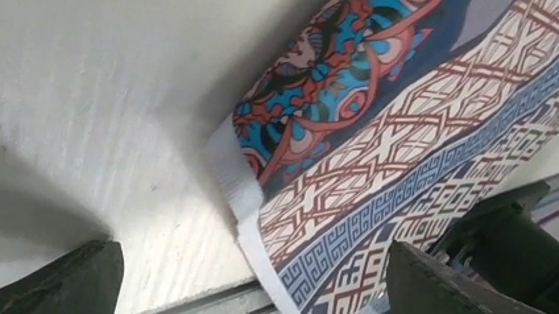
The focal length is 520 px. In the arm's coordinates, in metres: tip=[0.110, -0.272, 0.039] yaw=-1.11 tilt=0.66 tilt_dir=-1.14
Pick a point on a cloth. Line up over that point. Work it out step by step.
Cloth: pixel (400, 73)
Where the gripper would land: (202, 186)
Offset right in the picture ≈ 0.047 m
Offset up in the picture ≈ 0.039 m
Picture right, in the arm's axes = (cos(yaw), sin(yaw)) = (cos(-1.11), sin(-1.11)) = (0.445, -0.896)
Picture up, in the arm's axes = (-sin(yaw), cos(yaw)) = (0.896, 0.445)
Move = offset right × picture right + offset up × picture up = 0.047 × (0.445, -0.896) + 0.039 × (0.896, 0.445) = (0.056, -0.025) m
Target = tip + move = (0.110, -0.272) + (0.056, -0.025) = (0.166, -0.297) m
Distance to move = √(0.056² + (-0.025)²) = 0.061 m
Lined up before moving (within 0.02 m)? 0.061 ≥ 0.02, so no
